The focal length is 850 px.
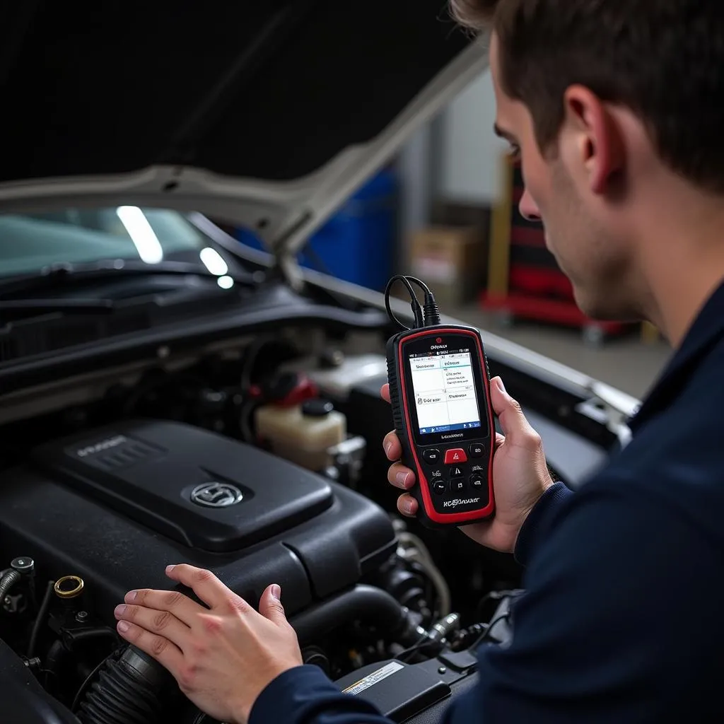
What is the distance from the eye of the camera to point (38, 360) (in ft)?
4.73

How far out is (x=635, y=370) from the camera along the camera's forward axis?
4.17 metres

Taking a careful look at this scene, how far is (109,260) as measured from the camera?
180 centimetres

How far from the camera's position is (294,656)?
0.90 metres

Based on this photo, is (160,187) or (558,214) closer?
(558,214)

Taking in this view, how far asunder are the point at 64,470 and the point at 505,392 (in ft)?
2.26

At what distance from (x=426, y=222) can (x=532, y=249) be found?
0.88 metres

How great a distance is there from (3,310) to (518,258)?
371 cm

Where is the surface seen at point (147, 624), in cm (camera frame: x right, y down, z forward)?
(-24, 30, 97)

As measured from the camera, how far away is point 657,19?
69 cm

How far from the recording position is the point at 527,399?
6.01 feet

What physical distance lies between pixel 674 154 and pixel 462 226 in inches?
192

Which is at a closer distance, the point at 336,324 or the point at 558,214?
the point at 558,214

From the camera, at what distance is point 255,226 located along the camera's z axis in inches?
79.2

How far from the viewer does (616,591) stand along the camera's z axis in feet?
2.09

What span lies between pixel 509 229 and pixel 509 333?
1.94 feet

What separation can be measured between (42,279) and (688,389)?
1.28m

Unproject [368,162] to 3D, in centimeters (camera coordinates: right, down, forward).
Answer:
(1, -43, 185)

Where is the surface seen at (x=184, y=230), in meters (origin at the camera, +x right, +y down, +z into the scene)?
(-0.43, -0.32, 2.08)

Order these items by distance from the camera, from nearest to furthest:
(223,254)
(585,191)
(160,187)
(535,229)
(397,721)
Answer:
(585,191)
(397,721)
(160,187)
(223,254)
(535,229)

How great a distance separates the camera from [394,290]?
3426 mm

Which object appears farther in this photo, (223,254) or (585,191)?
(223,254)

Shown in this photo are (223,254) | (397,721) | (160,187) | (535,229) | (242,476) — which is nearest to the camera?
(397,721)
